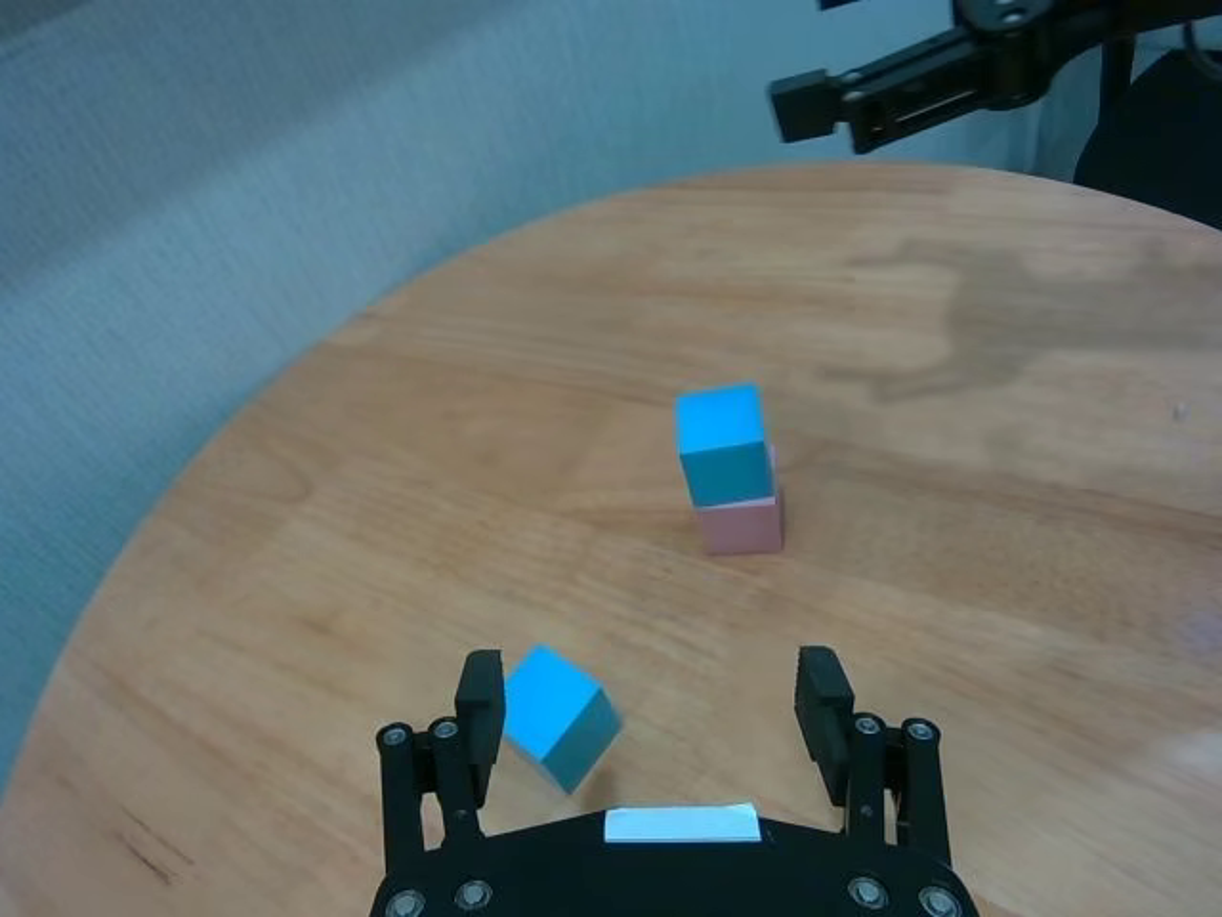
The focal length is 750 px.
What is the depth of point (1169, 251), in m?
0.345
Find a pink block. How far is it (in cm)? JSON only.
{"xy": [749, 526], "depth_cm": 28.2}
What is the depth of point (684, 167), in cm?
67.8
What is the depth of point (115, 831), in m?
0.287
